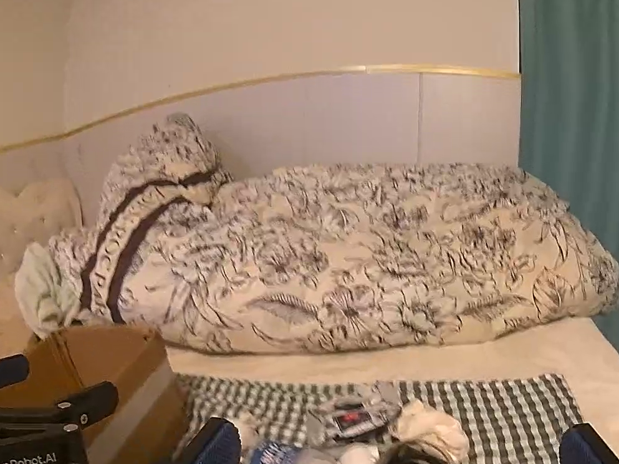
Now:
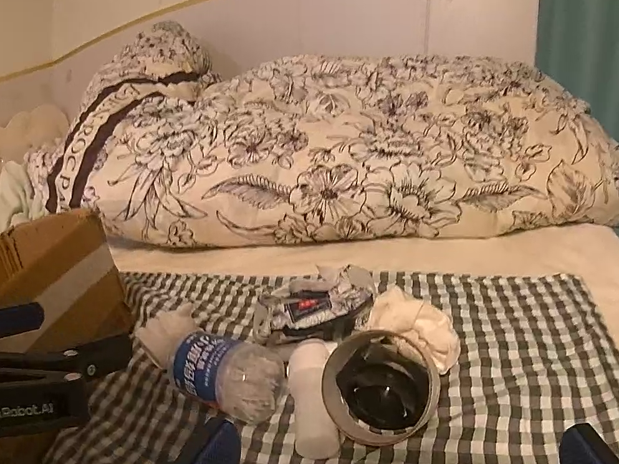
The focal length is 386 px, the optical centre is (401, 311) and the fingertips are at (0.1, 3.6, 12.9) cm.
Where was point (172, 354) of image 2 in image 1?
[243, 456]
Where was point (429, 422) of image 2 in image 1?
out of view
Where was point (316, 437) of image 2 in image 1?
out of view
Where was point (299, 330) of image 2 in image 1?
[347, 437]
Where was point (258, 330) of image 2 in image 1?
[314, 437]
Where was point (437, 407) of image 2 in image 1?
out of view
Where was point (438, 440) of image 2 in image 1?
out of view
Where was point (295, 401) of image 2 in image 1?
out of view
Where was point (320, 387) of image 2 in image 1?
out of view
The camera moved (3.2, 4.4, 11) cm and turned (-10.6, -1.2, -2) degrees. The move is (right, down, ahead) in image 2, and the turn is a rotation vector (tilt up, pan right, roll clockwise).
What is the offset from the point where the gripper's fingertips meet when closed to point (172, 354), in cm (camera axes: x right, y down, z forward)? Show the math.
Same point in image 1: (243, 456)
Lens distortion: too large to triangulate
Estimated depth ≈ 28.1 cm
Right of the camera ≈ -19.2 cm
Down from the camera ≈ 3.6 cm
Offset = (right, down, depth) − fingertips = (-19.2, 3.6, 28.1) − (0.1, 3.6, 12.9) = (-19.3, 0.0, 15.2) cm
Between the fingers? no
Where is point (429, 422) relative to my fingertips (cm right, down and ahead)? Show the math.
Same point in image 1: out of view, so can't triangulate
Estimated depth ≈ 28.6 cm
Right of the camera ≈ 2.1 cm
Down from the camera ≈ 8.5 cm
Offset = (right, down, depth) − fingertips = (2.1, 8.5, 28.6) − (0.1, 3.6, 12.9) = (2.0, 4.9, 15.7) cm
Between the fingers? no
